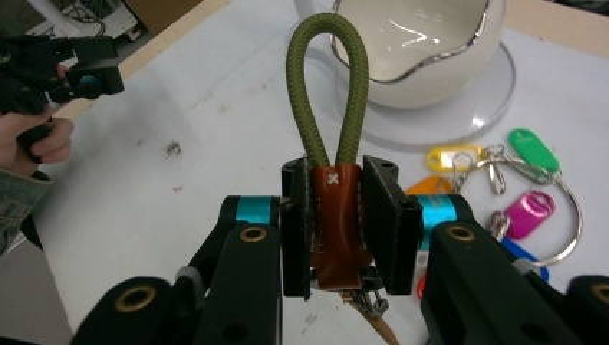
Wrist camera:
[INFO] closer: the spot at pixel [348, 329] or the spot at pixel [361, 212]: The spot at pixel [361, 212]
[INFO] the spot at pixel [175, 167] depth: 0.34 meters
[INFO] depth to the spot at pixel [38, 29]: 1.87 meters
